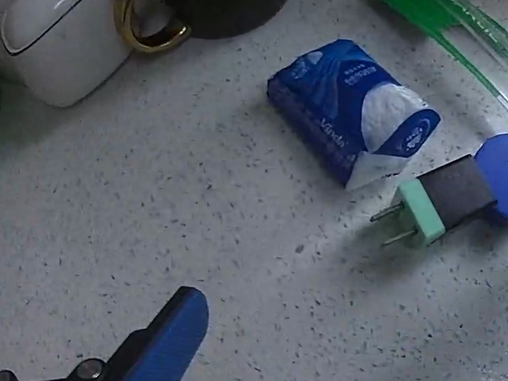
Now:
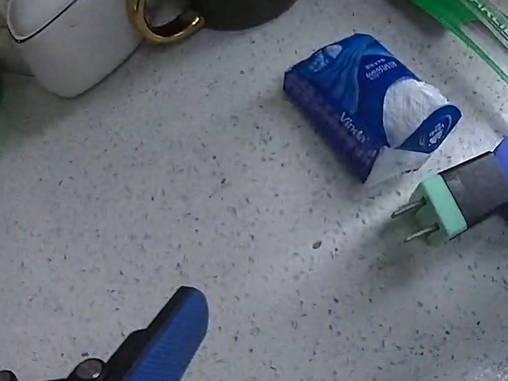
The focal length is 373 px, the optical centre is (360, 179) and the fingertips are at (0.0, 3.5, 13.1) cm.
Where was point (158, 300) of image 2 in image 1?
[148, 304]
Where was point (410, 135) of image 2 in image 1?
[386, 139]
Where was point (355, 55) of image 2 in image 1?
[335, 61]
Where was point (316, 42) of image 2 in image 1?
[299, 49]
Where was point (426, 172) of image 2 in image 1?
[408, 175]
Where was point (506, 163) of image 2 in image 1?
[487, 165]
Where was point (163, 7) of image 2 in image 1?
[151, 18]
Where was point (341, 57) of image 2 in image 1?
[321, 63]
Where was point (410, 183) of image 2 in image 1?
[391, 187]
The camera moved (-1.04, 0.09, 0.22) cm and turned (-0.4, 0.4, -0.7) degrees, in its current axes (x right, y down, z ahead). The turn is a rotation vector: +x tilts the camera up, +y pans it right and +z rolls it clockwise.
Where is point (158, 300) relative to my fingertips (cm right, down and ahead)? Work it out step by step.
Same point in image 1: (148, 304)
Lens distortion: too large to triangulate
Estimated depth ≈ 15.6 cm
Right of the camera ≈ -9.9 cm
Down from the camera ≈ 5.9 cm
From the fingertips = (right, down, depth) − fingertips = (-9.9, 5.9, 15.6) − (0.0, 3.5, 13.1) = (-9.9, 2.4, 2.5) cm
Between the fingers? no
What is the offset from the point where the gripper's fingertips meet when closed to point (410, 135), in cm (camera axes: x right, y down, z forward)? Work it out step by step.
Same point in image 1: (386, 139)
Lens distortion: small
Without the rotation = (386, 139) rotated by (0.4, -0.4, 0.7) degrees = (384, 137)
Parallax in x = 384 − 410 = -26 px
Pixels from centre = 384 − 360 = 24 px
Depth = (focal length × move right − pixels from centre × move ahead) / parallax = (373 × (-1.04) − 24 × 0.22) / (-26) = (-387.92 − 5.28) / (-26) = -393.2 / (-26) = 15.1 cm
Right of the camera = (x − centre x) × depth / focal length = (410 − 360) × 15.1 / 373 = 2.0 cm
Down from the camera = (y − centre y) × depth / focal length = (135 − 179) × 15.1 / 373 = -1.8 cm
From the fingertips = (right, down, depth) − fingertips = (2.0, -1.8, 15.1) − (0.0, 3.5, 13.1) = (2.0, -5.3, 2.0) cm
Between the fingers? no
